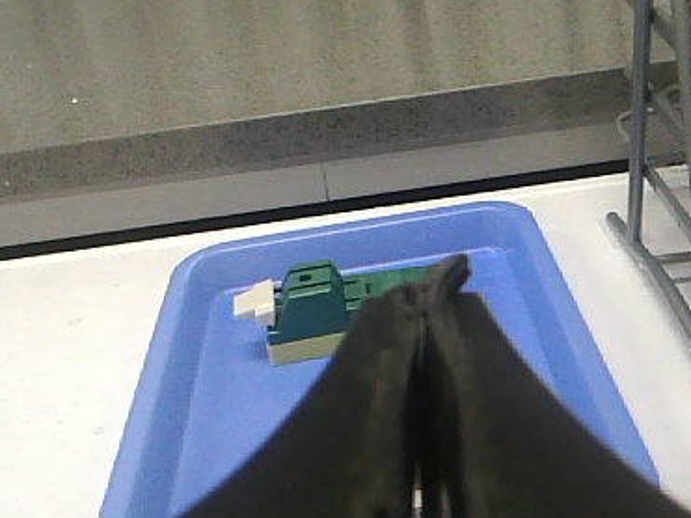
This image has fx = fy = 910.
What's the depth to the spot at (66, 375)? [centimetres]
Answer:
About 63.2 cm.
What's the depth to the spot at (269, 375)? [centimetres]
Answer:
About 58.7 cm.
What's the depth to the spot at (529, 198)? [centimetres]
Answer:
About 73.5 cm.
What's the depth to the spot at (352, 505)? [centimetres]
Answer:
About 7.4 cm.
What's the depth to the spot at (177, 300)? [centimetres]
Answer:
About 63.5 cm.
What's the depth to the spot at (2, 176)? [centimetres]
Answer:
About 75.8 cm.
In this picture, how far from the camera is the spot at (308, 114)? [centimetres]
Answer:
About 72.8 cm.
